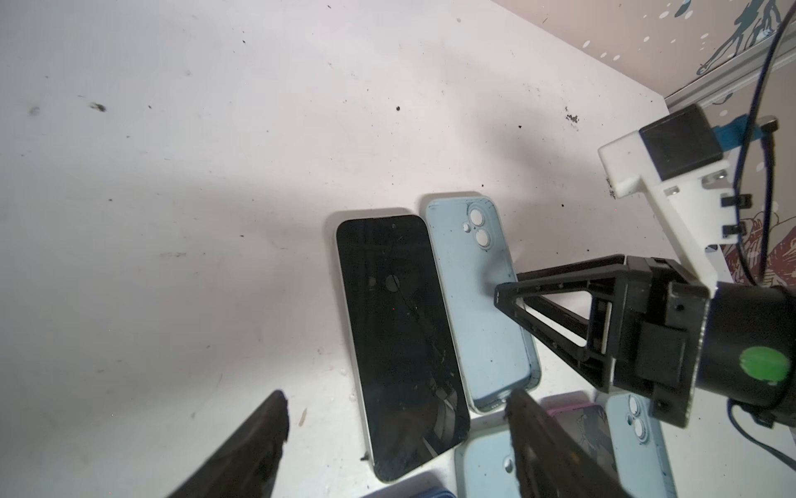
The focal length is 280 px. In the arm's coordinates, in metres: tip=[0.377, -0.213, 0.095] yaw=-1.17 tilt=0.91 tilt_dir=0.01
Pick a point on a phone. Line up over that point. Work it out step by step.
Phone: at (400, 336)
Spot straight below the gripper: (332, 383)
Offset right in the picture: about 0.041 m
Offset up in the picture: about 0.024 m
Picture right, in the arm's axes = (cos(yaw), sin(yaw)) = (cos(-1.17), sin(-1.17)) = (0.390, -0.921)
Picture up, in the arm's axes = (-sin(yaw), cos(yaw)) = (0.921, 0.390)
Move = offset right * picture right + offset up * picture up = 0.041 * (0.390, -0.921) + 0.024 * (0.921, 0.390) = (0.038, -0.028) m
New position = tip + move = (0.377, -0.213) + (0.038, -0.028) = (0.415, -0.241) m
Length of the move = sqrt(0.038^2 + (-0.028)^2) = 0.047 m
Lined up to begin with (within 0.02 m)? 0.047 >= 0.02, so no
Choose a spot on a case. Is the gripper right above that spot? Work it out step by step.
Case: at (482, 302)
Spot straight below the gripper: (332, 383)
Offset right in the picture: about 0.117 m
Offset up in the picture: about 0.050 m
Picture right, in the arm's axes = (cos(yaw), sin(yaw)) = (cos(-1.17), sin(-1.17)) = (0.390, -0.921)
Picture up, in the arm's axes = (-sin(yaw), cos(yaw)) = (0.921, 0.390)
Move = offset right * picture right + offset up * picture up = 0.117 * (0.390, -0.921) + 0.050 * (0.921, 0.390) = (0.092, -0.088) m
New position = tip + move = (0.377, -0.213) + (0.092, -0.088) = (0.469, -0.301) m
Length of the move = sqrt(0.092^2 + (-0.088)^2) = 0.127 m
Lined up (within 0.02 m)? 0.127 >= 0.02, so no
